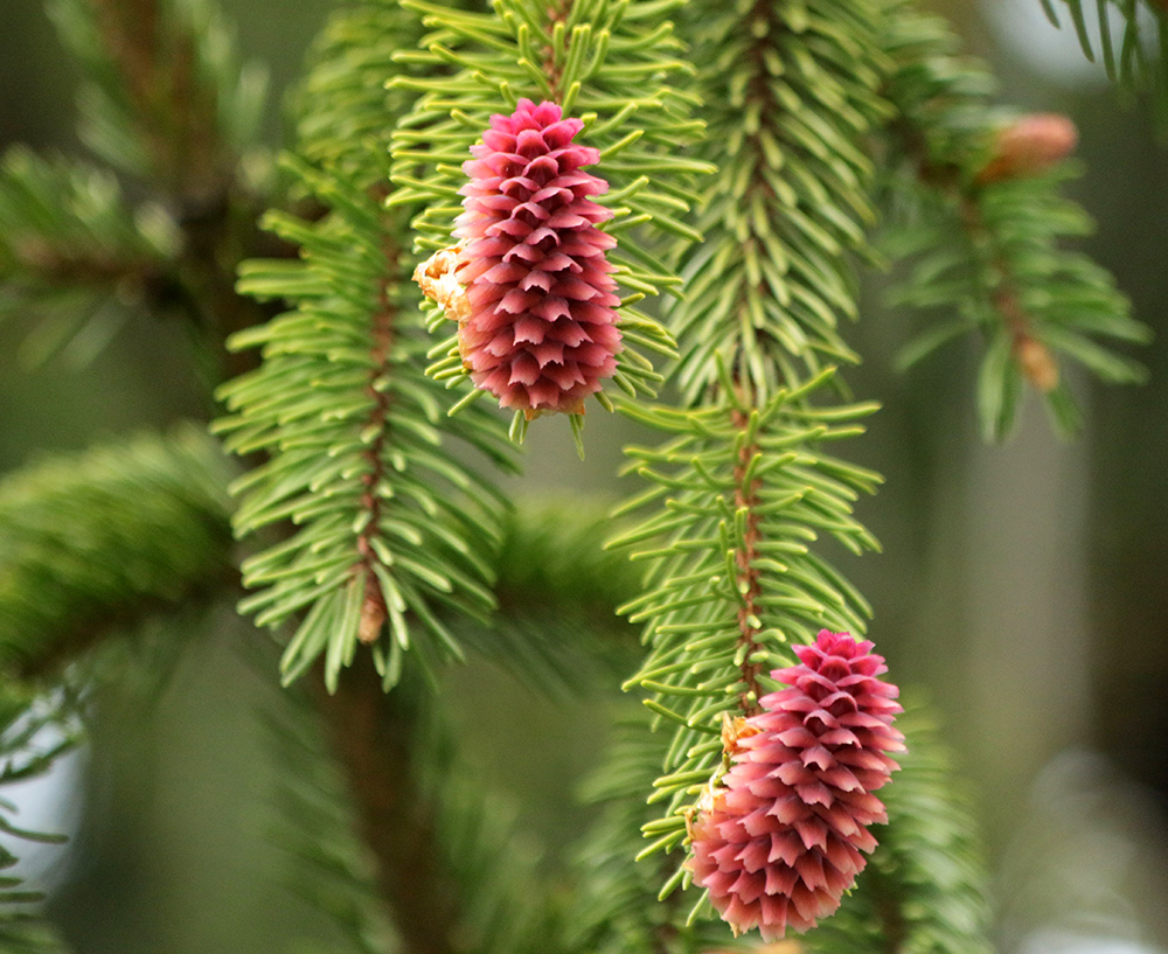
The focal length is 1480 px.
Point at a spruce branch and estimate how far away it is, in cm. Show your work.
Pixel: (736, 566)
Edges: (673, 882), (781, 391)
Size in the image = sqrt((781 - 673)^2 + (882 - 391)^2) = 503 px
Actual size ≈ 7.2 cm
Depth = focal length * actual size / size in the image = 1480 * 7.2 / 503 = 21.2 cm
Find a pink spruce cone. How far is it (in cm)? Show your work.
Pixel: (536, 265)
Edges: (527, 99), (546, 410)
Size in the image = sqrt((546 - 527)^2 + (410 - 99)^2) = 312 px
Actual size ≈ 3.8 cm
Depth = focal length * actual size / size in the image = 1480 * 3.8 / 312 = 18.0 cm
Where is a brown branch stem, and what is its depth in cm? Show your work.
Pixel: (748, 570)
Edges: (743, 411), (750, 715)
Size in the image = sqrt((750 - 743)^2 + (715 - 411)^2) = 304 px
Actual size ≈ 4.3 cm
Depth = focal length * actual size / size in the image = 1480 * 4.3 / 304 = 20.9 cm
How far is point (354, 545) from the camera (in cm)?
21.8
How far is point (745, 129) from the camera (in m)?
0.235
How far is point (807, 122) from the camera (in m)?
0.235
